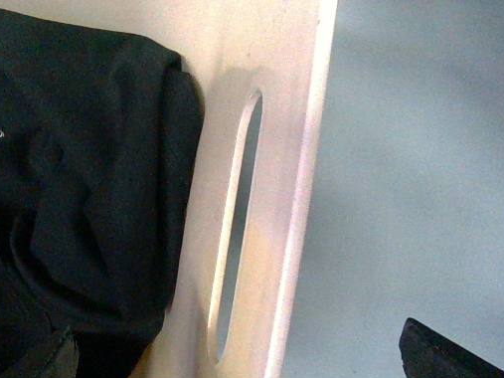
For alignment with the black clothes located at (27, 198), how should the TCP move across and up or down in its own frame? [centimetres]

The gripper should go 11.1 cm left and 2.7 cm down.

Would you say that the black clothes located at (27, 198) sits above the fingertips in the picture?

Yes.

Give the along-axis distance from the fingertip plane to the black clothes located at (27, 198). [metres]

0.147 m forward.

